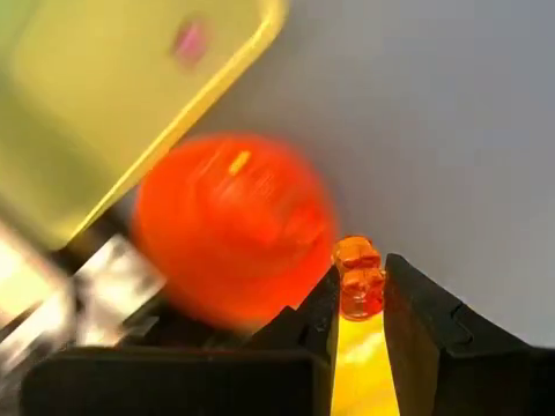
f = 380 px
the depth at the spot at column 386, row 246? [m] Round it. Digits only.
0.24
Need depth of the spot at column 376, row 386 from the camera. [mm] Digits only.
286
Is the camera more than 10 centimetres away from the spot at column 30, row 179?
yes
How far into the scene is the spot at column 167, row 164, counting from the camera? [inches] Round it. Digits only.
9
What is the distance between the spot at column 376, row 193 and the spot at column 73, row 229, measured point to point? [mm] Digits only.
180
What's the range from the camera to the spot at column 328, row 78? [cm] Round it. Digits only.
21
